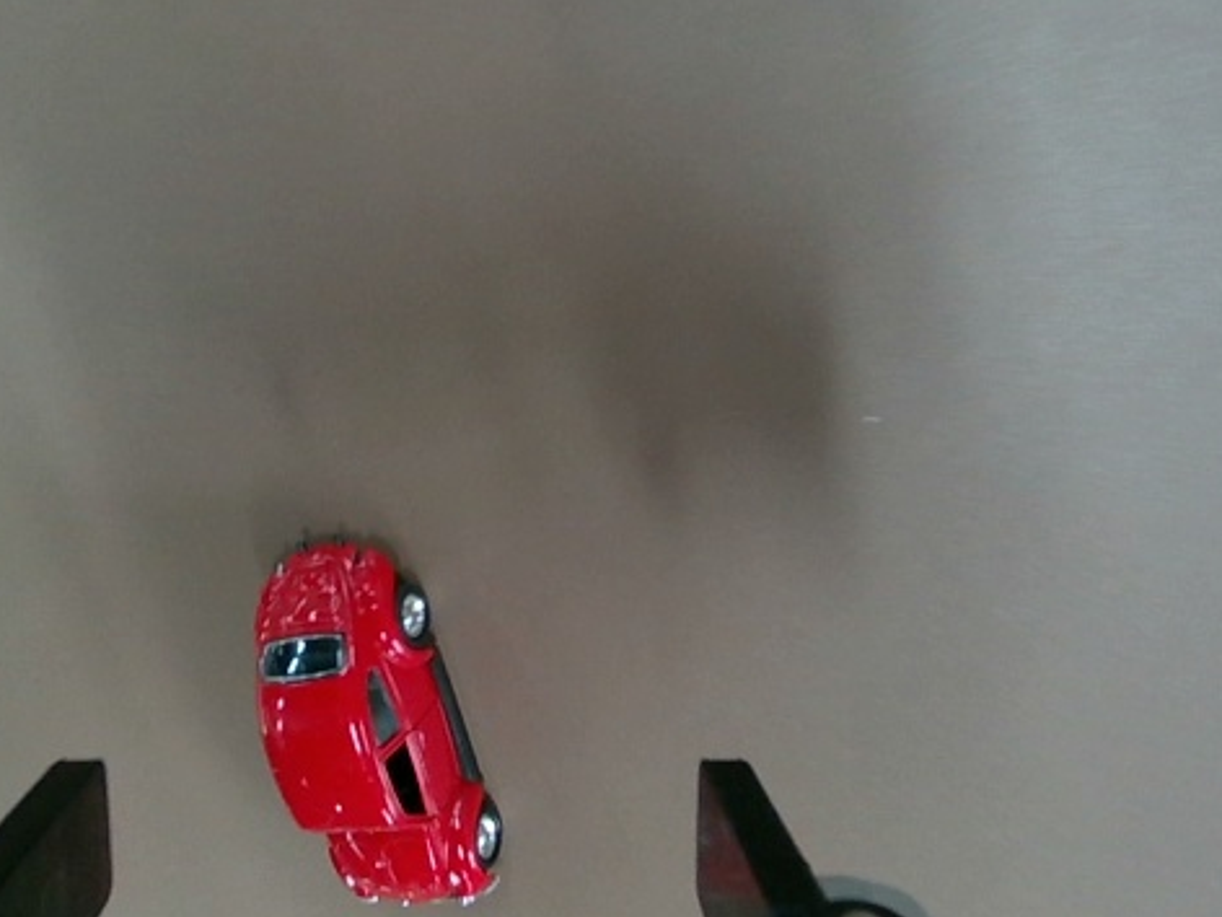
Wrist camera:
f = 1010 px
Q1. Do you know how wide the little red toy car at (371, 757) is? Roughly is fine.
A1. 4 cm

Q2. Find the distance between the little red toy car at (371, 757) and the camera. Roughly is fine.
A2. 21 cm

